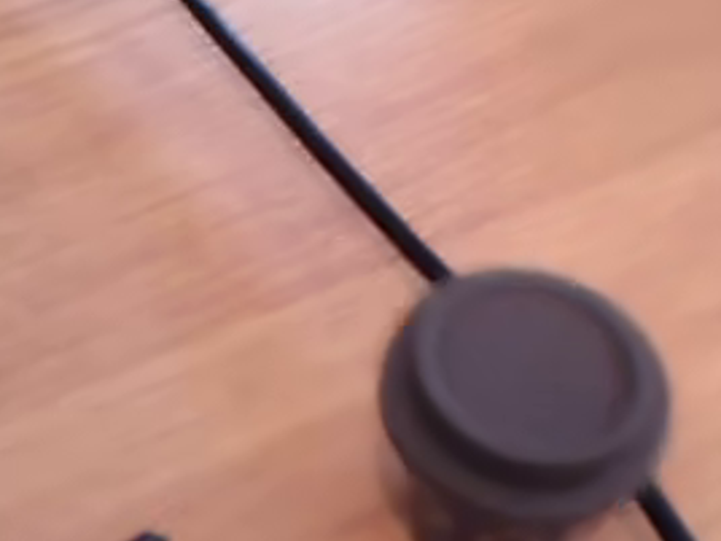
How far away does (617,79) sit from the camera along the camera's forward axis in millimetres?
249

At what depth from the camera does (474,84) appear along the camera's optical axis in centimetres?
24.3

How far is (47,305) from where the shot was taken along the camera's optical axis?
0.201 meters

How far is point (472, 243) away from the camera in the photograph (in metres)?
0.217

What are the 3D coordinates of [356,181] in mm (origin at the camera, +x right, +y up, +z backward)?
(-1, 16, -221)

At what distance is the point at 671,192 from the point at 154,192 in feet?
0.315

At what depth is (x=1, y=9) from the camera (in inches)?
9.59

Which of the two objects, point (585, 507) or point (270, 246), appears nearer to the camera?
point (585, 507)

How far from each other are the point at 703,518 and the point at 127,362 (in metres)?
0.093

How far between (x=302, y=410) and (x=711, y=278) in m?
0.079

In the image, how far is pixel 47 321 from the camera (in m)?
0.198

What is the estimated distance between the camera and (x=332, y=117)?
0.767 ft

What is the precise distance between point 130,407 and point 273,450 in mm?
23

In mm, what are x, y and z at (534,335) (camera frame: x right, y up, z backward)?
(21, -8, -147)

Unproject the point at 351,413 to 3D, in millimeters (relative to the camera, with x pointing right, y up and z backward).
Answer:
(-1, -23, -193)

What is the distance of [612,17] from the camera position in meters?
0.261

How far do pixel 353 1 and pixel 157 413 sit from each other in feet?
0.350

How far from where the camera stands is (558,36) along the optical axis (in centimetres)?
25.6
